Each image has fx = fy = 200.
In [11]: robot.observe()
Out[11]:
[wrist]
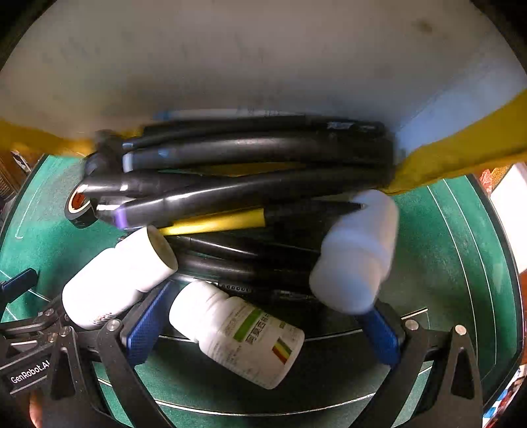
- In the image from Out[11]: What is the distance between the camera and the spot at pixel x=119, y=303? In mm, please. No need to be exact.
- About 80 millimeters
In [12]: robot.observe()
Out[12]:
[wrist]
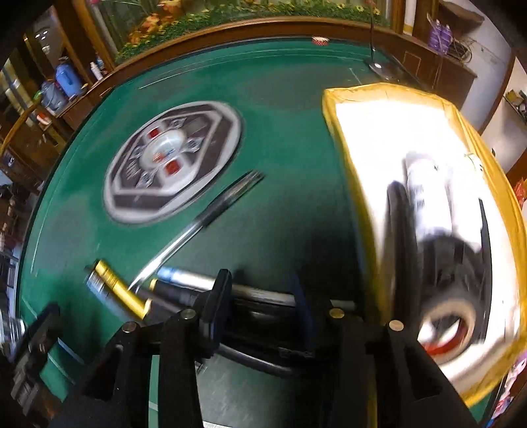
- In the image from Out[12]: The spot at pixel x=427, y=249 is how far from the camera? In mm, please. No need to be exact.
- About 100 millimeters
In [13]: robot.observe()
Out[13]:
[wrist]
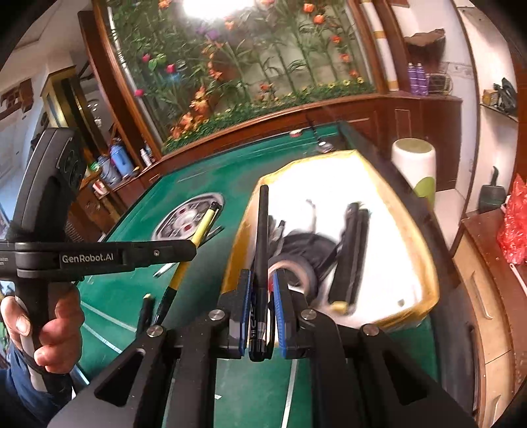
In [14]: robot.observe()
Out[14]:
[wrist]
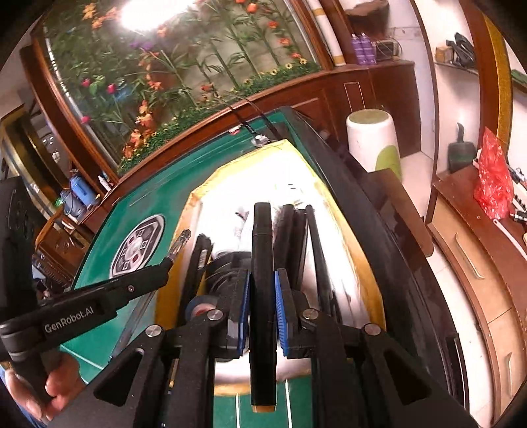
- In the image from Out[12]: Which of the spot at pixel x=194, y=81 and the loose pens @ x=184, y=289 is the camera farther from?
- The spot at pixel x=194, y=81
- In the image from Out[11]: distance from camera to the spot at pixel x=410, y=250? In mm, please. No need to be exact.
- About 124 millimeters
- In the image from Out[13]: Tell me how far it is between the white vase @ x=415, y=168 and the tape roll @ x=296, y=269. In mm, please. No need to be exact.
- About 1045 millimeters
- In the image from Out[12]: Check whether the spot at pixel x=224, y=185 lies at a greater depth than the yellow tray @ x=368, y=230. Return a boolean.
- True
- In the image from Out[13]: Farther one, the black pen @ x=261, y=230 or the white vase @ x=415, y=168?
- The white vase
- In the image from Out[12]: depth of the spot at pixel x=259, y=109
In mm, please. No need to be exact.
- About 217 millimeters
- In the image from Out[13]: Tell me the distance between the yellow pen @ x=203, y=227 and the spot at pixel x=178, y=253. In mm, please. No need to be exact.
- About 40 millimeters
